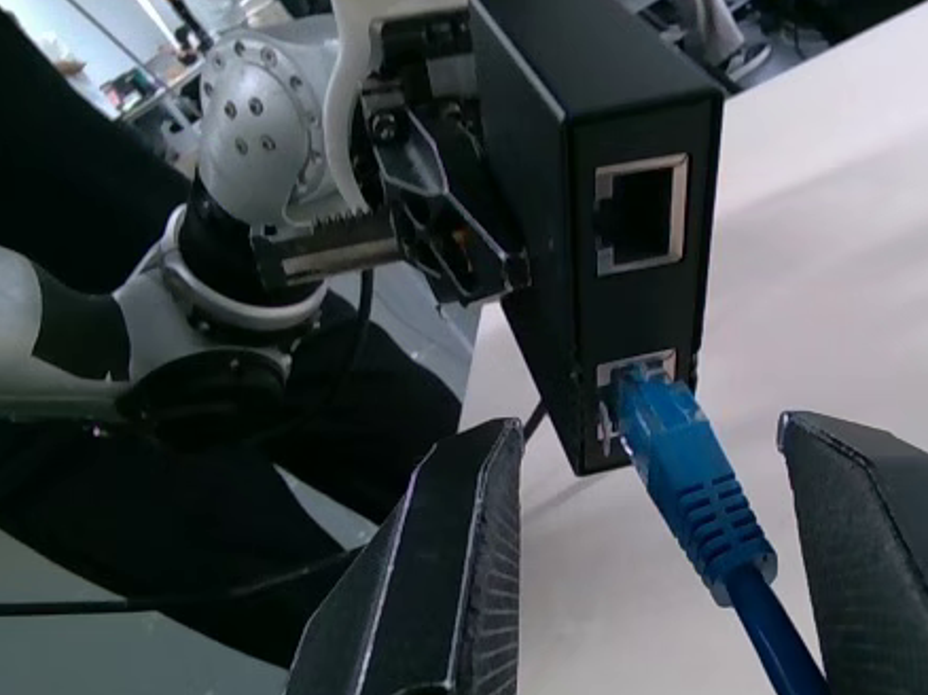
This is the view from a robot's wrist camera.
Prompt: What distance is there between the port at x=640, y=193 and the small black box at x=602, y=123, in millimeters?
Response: 11 mm

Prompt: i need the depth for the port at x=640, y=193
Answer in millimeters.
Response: 104 mm

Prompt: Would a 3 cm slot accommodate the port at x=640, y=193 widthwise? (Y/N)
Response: Y

